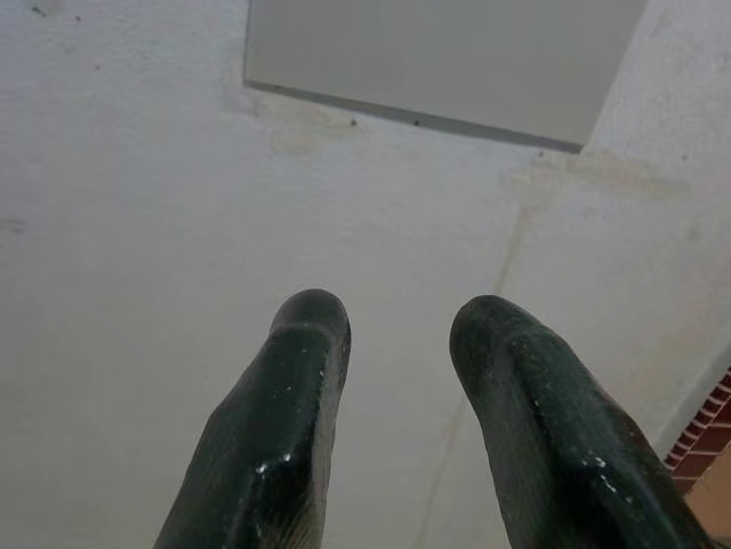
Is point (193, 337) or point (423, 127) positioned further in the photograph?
point (193, 337)

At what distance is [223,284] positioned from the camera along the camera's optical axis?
45.0 cm

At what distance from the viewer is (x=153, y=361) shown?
0.49 meters

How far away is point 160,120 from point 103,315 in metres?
0.21

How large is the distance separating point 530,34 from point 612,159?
0.14m

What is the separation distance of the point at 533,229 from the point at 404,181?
0.448 ft

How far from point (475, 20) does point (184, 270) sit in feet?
1.08

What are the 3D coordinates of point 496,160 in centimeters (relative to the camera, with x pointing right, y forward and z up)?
(11.1, 41.3, 9.9)

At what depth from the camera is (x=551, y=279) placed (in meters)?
0.48

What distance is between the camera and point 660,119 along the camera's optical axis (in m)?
0.41

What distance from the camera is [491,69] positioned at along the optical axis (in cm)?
37.6

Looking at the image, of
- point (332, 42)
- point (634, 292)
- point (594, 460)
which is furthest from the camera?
point (634, 292)

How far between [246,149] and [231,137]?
15mm

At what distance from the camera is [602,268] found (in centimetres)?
47.5

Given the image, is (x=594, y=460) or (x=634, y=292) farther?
(x=634, y=292)

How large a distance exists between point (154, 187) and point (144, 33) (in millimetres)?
119

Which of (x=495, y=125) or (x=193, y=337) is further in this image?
(x=193, y=337)

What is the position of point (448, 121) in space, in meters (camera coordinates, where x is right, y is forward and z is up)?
(0.066, 0.393, 0.127)

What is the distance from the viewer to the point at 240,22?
1.142ft

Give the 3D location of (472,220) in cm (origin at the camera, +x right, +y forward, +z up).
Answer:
(9.6, 43.9, 4.9)

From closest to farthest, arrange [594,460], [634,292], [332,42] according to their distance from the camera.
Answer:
[594,460] → [332,42] → [634,292]

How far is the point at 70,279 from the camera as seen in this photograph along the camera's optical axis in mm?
437

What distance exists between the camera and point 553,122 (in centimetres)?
40.1
